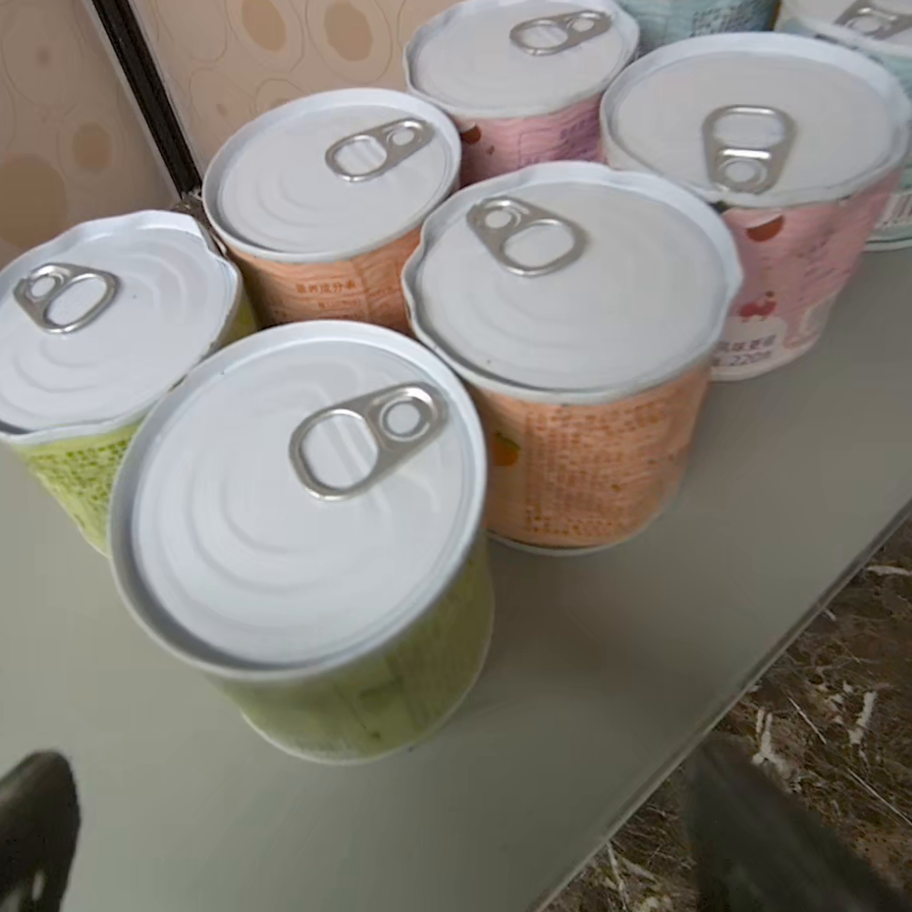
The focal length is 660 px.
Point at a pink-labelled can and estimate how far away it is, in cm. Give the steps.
Location: (770, 122)
Edge pixels: (712, 35), (839, 293)
Size in the image = √((839 - 712)² + (293 - 35)²) = 288 px
True size ≈ 8.0 cm
Depth = focal length · true size / size in the image = 660 · 8.0 / 288 = 18.3 cm
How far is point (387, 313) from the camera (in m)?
0.18
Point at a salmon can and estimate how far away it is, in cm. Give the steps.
Location: (298, 498)
Edge pixels: (113, 553), (481, 534)
Size in the image = √((481 - 113)² + (553 - 534)²) = 368 px
True size ≈ 6.8 cm
Depth = focal length · true size / size in the image = 660 · 6.8 / 368 = 12.2 cm
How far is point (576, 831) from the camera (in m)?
0.14
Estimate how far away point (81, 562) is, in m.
0.20
